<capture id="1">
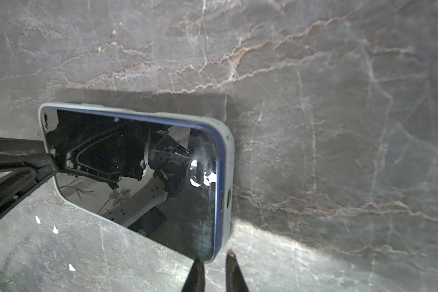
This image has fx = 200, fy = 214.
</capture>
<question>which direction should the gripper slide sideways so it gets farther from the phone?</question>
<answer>right</answer>
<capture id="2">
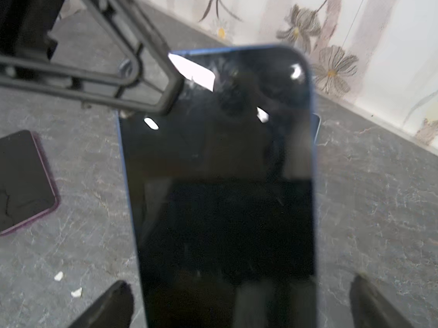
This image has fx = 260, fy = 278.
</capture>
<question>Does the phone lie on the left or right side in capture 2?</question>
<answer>left</answer>
